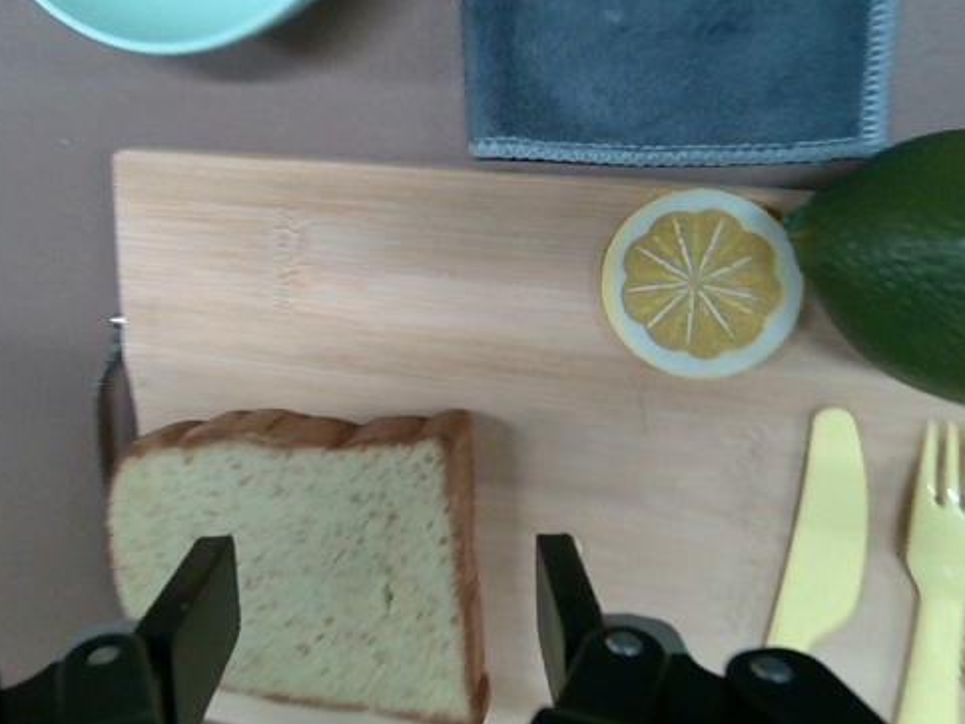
The three-part move needed to put the fingertips on the cutting board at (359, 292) is 15 millimetres to the left, 45 millimetres up and 106 millimetres forward.
To be level with the bread slice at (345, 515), the gripper must still advance 99 millimetres.
Horizontally, the bread slice is offset from the gripper to the left.
